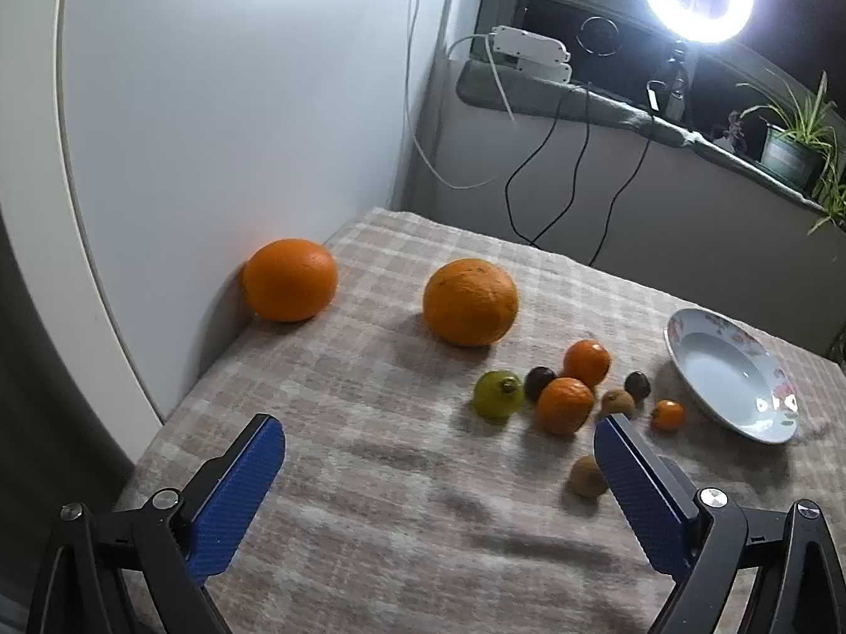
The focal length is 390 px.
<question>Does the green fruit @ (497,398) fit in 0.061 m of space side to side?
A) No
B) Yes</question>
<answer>B</answer>
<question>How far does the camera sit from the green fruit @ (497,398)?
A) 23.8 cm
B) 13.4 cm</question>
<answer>A</answer>
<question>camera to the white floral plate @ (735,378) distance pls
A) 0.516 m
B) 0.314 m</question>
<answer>B</answer>
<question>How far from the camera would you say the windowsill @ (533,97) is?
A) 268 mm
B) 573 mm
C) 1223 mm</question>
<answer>B</answer>
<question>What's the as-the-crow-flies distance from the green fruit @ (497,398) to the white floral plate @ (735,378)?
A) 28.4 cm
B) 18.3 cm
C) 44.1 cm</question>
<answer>A</answer>
